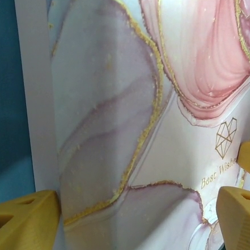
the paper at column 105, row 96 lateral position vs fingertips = Left by 0.008 metres
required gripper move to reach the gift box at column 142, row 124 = Right by 0.001 metres, up by 0.043 metres, back by 0.015 metres
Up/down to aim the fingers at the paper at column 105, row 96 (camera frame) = Up
